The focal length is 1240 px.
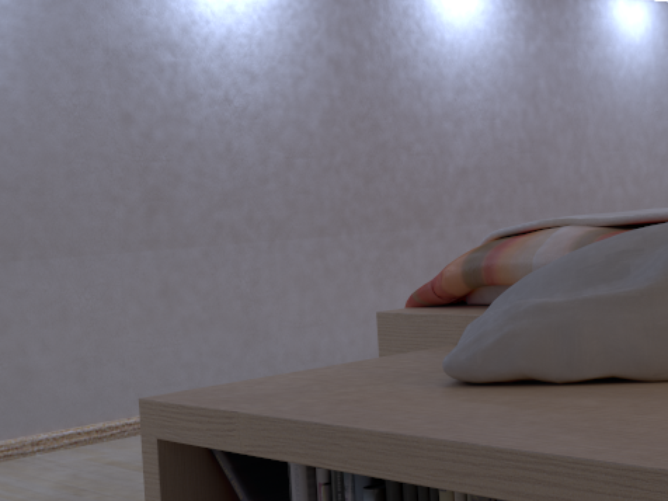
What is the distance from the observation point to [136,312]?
11.0ft

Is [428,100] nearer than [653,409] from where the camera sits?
No

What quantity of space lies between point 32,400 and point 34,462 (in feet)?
0.59

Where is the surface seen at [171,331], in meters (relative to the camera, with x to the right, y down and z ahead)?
(-0.44, 0.22, 3.41)

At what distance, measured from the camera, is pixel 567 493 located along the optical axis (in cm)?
119

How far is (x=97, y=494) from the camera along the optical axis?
2.62 meters

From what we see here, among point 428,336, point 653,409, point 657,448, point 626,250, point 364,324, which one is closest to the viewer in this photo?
point 657,448

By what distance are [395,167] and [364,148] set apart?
0.14 meters

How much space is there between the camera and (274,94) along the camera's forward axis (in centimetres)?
364

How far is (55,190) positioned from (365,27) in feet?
3.86

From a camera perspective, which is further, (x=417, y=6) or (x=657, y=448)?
(x=417, y=6)

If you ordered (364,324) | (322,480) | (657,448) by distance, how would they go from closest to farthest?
1. (657,448)
2. (322,480)
3. (364,324)

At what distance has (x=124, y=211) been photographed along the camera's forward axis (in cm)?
332

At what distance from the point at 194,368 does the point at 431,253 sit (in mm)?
957

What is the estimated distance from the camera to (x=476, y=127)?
4.17 metres

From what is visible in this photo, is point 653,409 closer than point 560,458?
No

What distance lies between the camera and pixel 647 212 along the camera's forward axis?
7.48 feet

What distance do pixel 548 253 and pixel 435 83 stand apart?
1981 millimetres

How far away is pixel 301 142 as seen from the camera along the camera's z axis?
12.1 ft

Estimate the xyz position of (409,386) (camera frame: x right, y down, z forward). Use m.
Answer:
(0.10, 0.19, 1.72)

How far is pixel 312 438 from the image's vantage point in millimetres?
1493

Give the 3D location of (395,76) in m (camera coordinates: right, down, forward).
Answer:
(0.19, -0.55, 3.94)

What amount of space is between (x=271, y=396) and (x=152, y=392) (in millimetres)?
1698
